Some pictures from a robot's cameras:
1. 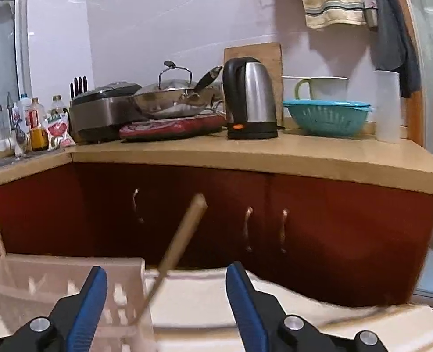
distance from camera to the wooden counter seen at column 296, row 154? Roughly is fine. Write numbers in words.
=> fifty-one centimetres
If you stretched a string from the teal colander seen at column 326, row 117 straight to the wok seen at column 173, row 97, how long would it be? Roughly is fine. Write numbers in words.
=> forty-nine centimetres
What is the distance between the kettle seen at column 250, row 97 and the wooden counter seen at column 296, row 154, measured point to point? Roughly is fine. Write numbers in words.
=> twenty-five centimetres
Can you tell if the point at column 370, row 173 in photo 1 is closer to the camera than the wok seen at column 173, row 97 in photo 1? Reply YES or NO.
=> YES
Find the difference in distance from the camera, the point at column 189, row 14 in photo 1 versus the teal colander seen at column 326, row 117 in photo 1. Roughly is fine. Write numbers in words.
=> forty centimetres
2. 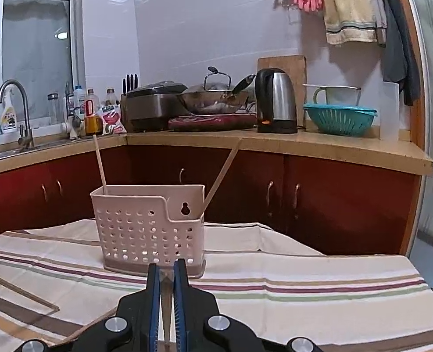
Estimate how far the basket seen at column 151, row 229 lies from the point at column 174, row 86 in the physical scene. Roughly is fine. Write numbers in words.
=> one hundred two centimetres
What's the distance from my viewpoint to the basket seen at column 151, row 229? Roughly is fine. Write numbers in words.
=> forty centimetres
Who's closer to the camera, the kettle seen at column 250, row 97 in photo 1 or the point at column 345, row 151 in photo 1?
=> the point at column 345, row 151 in photo 1
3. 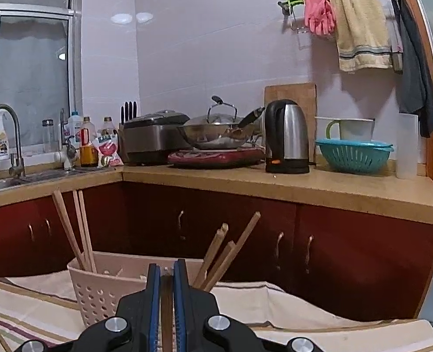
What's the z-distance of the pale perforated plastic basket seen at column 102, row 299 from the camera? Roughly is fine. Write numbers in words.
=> thirty centimetres
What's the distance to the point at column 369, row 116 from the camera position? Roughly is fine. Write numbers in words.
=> ninety-six centimetres
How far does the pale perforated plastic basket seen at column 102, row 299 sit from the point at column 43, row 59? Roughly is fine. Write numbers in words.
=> one hundred seventy centimetres
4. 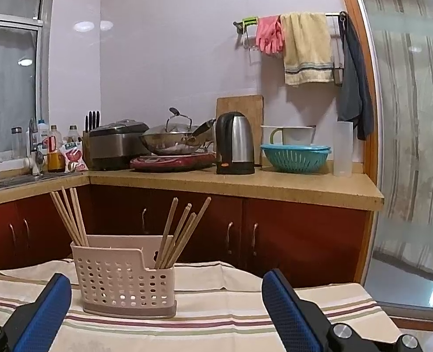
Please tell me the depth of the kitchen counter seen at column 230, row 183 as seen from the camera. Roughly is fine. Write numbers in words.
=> eighty-one centimetres
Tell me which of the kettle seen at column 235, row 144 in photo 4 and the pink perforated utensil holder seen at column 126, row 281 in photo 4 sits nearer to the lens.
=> the pink perforated utensil holder
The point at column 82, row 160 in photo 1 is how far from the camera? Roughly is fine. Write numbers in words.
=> eighty-four centimetres
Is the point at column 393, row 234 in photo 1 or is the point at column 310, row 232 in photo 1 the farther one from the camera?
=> the point at column 310, row 232 in photo 1
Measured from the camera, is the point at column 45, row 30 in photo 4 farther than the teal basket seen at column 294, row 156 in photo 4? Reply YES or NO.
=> YES
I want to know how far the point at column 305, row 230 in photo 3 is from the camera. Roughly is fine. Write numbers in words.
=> sixty-two centimetres
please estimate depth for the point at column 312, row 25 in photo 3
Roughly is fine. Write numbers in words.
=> ninety-one centimetres
